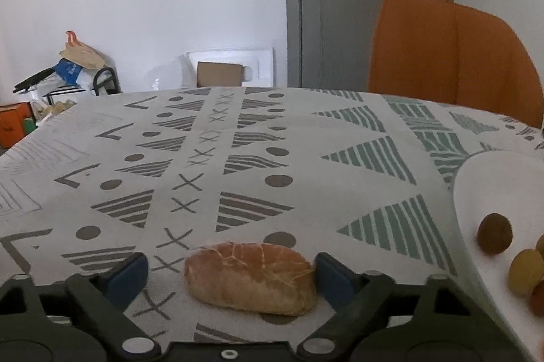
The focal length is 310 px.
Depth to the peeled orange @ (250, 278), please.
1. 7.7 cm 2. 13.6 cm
2. 13.6 cm
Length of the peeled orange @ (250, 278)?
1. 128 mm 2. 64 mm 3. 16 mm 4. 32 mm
2. 64 mm
